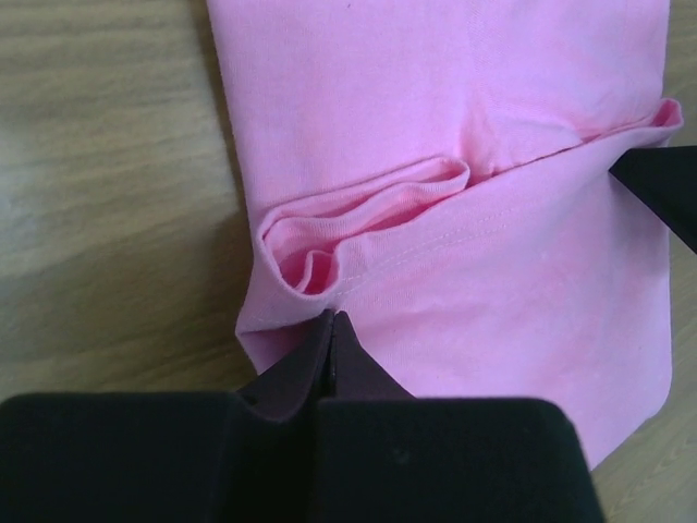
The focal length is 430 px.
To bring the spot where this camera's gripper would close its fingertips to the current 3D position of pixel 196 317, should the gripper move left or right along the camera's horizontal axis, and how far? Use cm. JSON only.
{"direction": "left", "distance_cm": 4.1}

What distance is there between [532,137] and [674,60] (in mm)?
129

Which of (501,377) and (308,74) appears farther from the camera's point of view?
(501,377)

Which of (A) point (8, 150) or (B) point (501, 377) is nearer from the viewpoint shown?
(A) point (8, 150)

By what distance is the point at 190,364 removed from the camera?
13.3 cm

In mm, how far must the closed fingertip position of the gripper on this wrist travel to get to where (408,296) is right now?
30

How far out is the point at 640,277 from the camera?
0.792 ft

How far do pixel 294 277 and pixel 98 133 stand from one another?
0.215 feet

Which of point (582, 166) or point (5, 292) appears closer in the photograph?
point (5, 292)

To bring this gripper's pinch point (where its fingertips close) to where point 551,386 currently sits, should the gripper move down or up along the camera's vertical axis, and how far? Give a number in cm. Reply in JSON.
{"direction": "down", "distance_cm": 4.4}

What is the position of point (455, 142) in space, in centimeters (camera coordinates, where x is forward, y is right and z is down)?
(15.6, 3.8, -4.6)

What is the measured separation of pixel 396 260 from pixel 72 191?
0.099 metres

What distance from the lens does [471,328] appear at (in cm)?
18.2

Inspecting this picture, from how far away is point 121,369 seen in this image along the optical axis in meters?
0.123

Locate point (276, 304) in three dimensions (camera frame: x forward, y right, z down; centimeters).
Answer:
(12.8, -2.3, 1.1)

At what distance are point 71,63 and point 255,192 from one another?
5.4 centimetres

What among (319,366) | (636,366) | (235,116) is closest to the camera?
(319,366)

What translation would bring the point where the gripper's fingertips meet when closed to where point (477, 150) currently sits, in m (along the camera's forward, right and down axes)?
(0.011, 0.054, -0.062)

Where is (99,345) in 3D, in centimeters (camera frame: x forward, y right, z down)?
(11.9, -7.1, 2.2)

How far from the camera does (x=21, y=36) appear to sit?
96 millimetres

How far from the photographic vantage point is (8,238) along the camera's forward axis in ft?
0.338

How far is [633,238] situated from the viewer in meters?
0.229

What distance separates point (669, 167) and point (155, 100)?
0.207m

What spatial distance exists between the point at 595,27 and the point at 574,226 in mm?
86

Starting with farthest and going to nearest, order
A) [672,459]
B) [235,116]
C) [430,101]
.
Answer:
[672,459], [430,101], [235,116]

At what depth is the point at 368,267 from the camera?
144 mm

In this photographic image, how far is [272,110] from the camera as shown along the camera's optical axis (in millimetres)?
123
